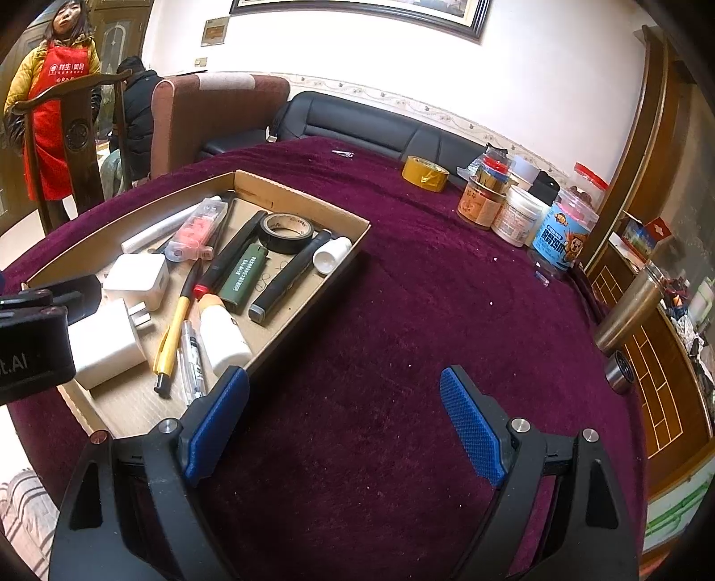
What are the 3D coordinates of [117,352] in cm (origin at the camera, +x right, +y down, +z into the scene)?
(-13.7, 3.5, 12.3)

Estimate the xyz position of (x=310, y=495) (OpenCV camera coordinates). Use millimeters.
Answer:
(-18, 112, 122)

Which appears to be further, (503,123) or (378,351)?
(503,123)

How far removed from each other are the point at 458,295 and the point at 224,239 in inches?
10.36

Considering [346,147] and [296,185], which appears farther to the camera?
[346,147]

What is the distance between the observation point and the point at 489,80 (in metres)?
1.084

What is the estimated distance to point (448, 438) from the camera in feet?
0.548

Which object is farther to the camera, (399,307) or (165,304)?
(399,307)

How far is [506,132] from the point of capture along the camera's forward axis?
123.0cm

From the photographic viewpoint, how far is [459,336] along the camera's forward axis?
24.7 centimetres

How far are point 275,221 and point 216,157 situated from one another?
0.266 m

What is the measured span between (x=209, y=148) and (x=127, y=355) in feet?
4.454

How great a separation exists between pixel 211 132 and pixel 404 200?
123.7 centimetres

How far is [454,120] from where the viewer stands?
1.318m

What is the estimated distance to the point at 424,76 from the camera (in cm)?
121.7

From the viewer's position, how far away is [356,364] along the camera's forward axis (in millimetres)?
198

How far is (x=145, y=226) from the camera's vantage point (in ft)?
0.743
